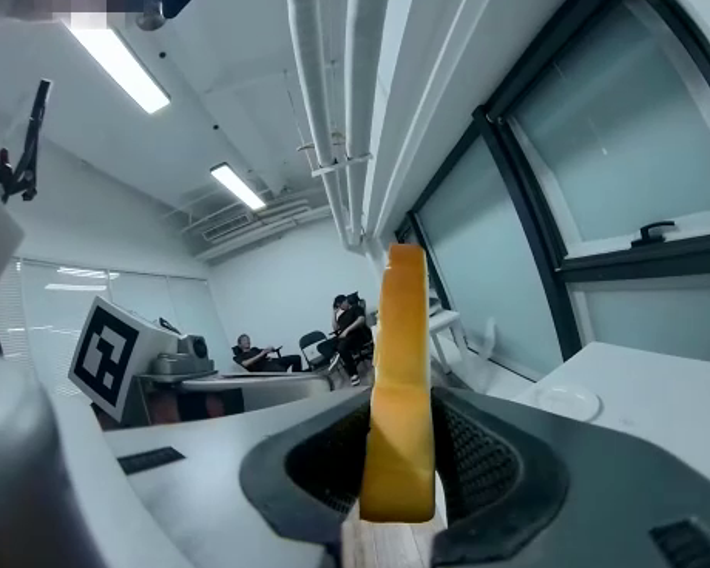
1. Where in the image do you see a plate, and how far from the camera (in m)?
(567, 394), 0.35 m
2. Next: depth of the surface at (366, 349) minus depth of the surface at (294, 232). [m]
about -0.88 m
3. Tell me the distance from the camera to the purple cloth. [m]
not in frame
